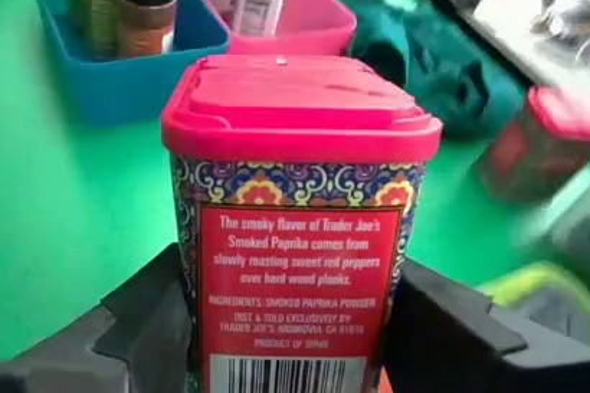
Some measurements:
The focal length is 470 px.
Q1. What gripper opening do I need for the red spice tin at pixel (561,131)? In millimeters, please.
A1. 64 mm

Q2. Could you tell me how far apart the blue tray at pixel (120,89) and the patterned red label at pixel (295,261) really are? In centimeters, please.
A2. 29.7 cm

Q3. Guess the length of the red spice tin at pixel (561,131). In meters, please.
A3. 0.091 m

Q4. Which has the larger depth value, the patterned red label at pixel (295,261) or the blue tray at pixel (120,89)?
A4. the blue tray

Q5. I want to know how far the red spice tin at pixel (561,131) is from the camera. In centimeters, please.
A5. 34.0 cm

